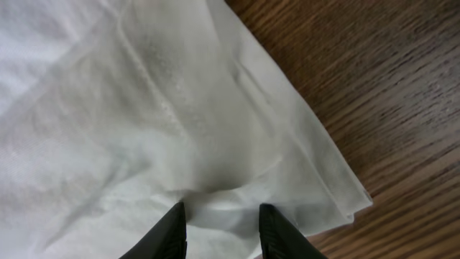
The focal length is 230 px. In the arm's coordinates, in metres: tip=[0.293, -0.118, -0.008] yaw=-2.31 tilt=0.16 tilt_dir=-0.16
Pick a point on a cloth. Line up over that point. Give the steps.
Cloth: pixel (157, 116)
Spot straight below the gripper: (228, 209)
Offset right in the image ≈ -0.028 m
Offset up in the image ≈ 0.040 m
Image right, in the arm's axes = (cos(yaw), sin(yaw)) = (cos(-2.31), sin(-2.31)) = (-0.674, -0.739)
Image up, in the arm's axes = (-sin(yaw), cos(yaw)) = (0.739, -0.674)
Move = offset right × image right + offset up × image up = -0.028 × (-0.674, -0.739) + 0.040 × (0.739, -0.674) = (0.048, -0.006) m
Goal = tip + move = (0.293, -0.118) + (0.048, -0.006) = (0.341, -0.124) m
Length of the move = √(0.048² + (-0.006)²) = 0.048 m
Lined up before moving (within 0.02 m)? 0.048 ≥ 0.02, so no
